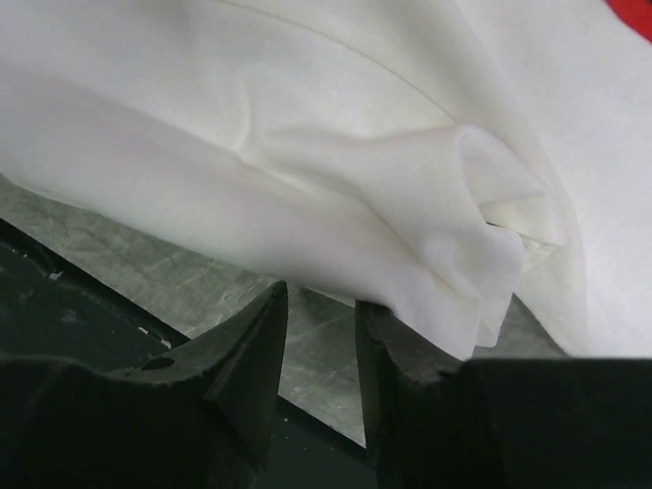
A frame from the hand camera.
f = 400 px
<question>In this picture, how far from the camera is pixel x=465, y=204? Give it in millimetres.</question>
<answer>Pixel x=465, y=204 sits about 130 millimetres away.</answer>
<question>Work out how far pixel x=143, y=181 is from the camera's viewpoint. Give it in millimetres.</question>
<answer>Pixel x=143, y=181 sits about 137 millimetres away.</answer>
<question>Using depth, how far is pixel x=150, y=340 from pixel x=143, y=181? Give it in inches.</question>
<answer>About 2.9 inches, straight-line.</answer>
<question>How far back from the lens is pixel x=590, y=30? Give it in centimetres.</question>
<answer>Its depth is about 14.1 centimetres.</answer>
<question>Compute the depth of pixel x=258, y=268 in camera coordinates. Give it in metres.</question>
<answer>It's roughly 0.149 metres from the lens.</answer>
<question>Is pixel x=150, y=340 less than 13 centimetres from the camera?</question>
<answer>no</answer>
